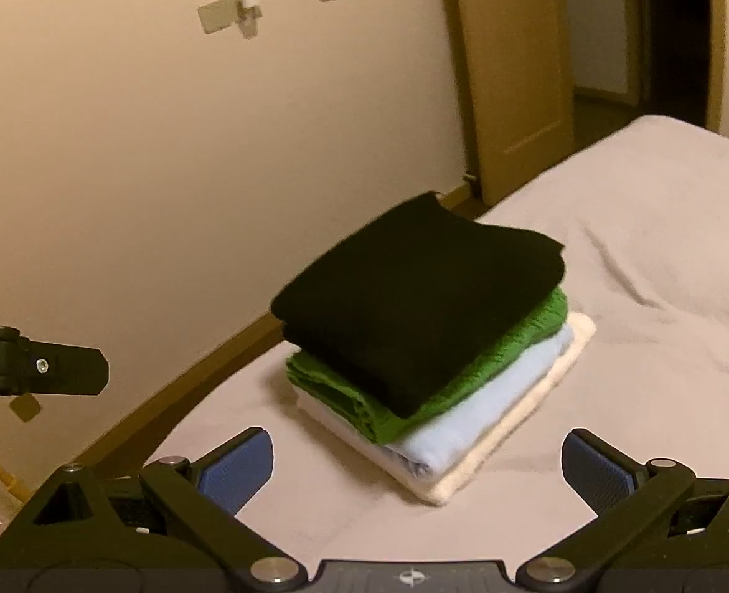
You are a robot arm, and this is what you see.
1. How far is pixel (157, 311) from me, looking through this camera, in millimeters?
Around 1348 mm.
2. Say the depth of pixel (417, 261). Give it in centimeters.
47.6 cm, roughly.
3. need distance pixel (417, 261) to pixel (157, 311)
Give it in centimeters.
About 112.5 cm apart.
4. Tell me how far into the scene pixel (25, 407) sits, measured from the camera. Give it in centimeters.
111.3 cm from the camera.
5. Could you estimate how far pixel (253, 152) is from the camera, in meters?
1.372 m, roughly.
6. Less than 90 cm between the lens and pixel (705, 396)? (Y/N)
Y.
